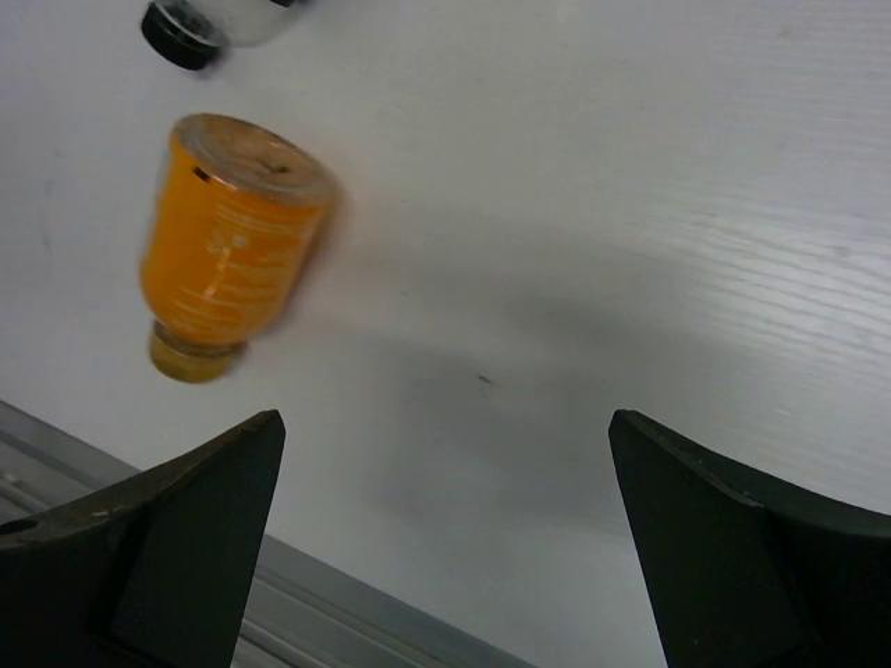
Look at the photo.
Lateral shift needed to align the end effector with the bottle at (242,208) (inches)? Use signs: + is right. -3
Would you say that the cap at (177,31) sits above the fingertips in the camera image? yes
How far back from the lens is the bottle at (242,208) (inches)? 8
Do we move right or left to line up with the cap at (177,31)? left
